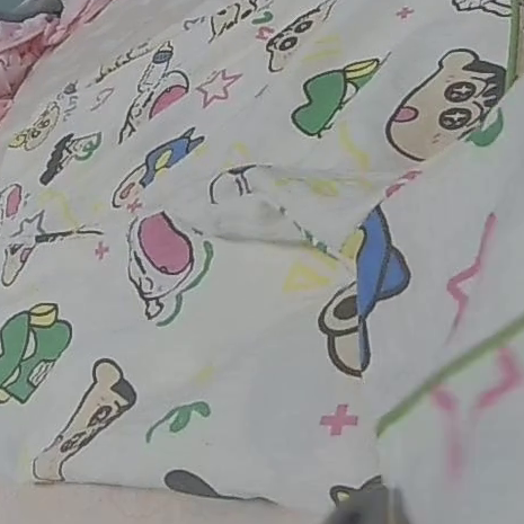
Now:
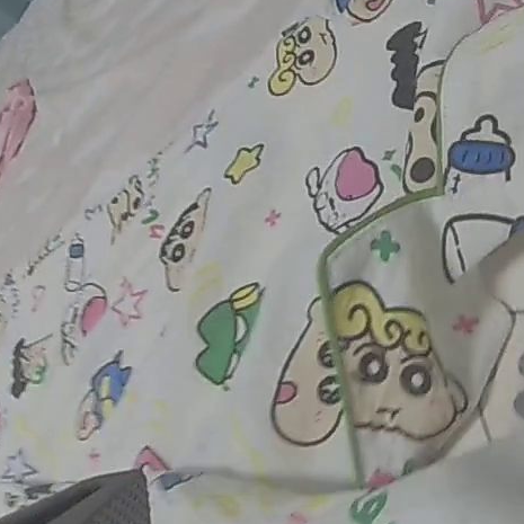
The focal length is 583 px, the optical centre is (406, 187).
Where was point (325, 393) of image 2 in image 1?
[447, 121]
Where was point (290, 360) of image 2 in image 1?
[413, 93]
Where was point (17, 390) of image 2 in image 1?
[49, 176]
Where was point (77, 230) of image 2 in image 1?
[168, 39]
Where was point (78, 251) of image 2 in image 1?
[164, 56]
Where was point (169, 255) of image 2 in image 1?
[277, 45]
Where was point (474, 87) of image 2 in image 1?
out of view
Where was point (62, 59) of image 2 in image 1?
out of view
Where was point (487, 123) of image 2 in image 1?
out of view
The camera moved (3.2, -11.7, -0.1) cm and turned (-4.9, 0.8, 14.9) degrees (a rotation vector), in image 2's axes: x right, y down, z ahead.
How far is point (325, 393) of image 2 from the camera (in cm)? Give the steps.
In image 1: (447, 121)
Lens distortion: too large to triangulate
Depth by eye ≈ 19.8 cm
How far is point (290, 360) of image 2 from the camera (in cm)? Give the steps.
In image 1: (413, 93)
Lens distortion: small
Corrected for the turn = (413, 93) rotated by (4.9, -0.8, -14.9) degrees = (374, 44)
Parallax in y = 44 - 360 = -316 px
Pixels from centre = 44 - 187 = -143 px
Depth = (focal length · move down - pixels from centre · move ahead) / parallax = (583 · (-11.7) - (-143) · (-0.1)) / (-316) = (-6821.1 - 14.3) / (-316) = -6835.4 / (-316) = 21.6 cm
